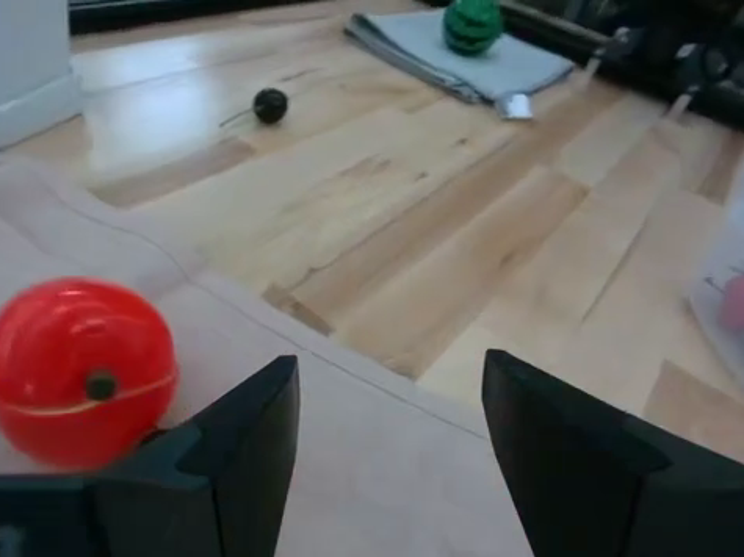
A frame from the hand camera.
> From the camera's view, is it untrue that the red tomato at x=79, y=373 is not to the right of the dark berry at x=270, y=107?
no
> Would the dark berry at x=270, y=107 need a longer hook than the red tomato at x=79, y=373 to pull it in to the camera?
yes
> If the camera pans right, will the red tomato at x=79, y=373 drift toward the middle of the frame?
no
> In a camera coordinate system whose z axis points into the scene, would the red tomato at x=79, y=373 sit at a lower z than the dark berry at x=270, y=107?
yes
